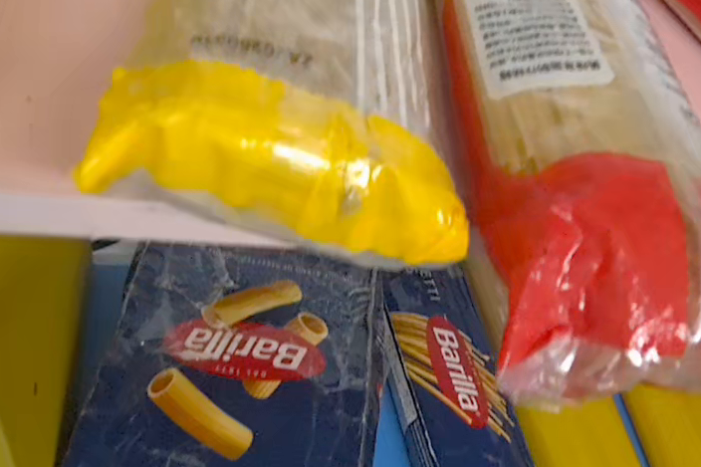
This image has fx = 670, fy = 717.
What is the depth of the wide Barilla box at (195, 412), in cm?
33.4
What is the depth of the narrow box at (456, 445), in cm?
41.8
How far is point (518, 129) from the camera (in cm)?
17.0
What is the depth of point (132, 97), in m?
0.130
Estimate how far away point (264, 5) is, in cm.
15.7
